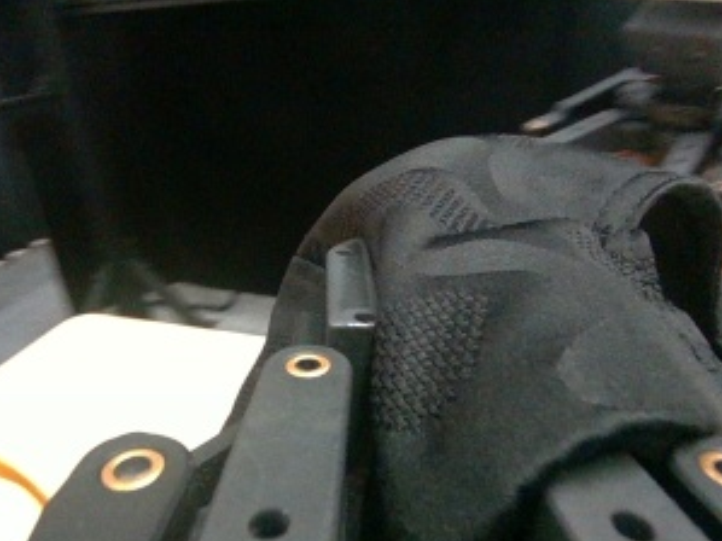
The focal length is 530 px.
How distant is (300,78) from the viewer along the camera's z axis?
52.02 inches

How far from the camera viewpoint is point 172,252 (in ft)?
5.538

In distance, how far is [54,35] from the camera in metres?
1.202

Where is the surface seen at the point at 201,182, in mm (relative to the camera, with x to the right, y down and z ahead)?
(-477, -264, 1539)

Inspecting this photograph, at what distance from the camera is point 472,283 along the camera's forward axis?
0.263 feet

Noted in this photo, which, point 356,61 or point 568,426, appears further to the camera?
point 356,61

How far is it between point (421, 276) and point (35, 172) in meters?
1.569

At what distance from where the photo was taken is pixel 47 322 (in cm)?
183.7

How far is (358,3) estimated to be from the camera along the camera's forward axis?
3.948 feet

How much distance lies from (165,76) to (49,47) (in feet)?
0.945

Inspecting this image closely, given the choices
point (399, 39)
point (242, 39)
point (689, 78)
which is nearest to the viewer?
point (689, 78)

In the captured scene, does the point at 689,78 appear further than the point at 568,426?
Yes

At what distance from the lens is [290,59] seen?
1303mm

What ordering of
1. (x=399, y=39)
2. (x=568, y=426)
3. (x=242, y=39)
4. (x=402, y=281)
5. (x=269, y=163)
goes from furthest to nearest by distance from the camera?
(x=269, y=163) → (x=242, y=39) → (x=399, y=39) → (x=402, y=281) → (x=568, y=426)

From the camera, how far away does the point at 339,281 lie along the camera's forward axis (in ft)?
0.306

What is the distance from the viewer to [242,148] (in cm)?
145.4

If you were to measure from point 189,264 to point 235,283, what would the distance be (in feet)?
0.543

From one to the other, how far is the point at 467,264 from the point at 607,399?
0.028 m

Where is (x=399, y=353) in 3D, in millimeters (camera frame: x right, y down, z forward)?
(6, 12, 78)

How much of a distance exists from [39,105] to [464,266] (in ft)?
4.968

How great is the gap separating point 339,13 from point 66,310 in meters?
1.467

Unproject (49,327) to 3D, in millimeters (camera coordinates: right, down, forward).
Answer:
(-1112, 203, 1800)

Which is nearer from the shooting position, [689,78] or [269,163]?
[689,78]
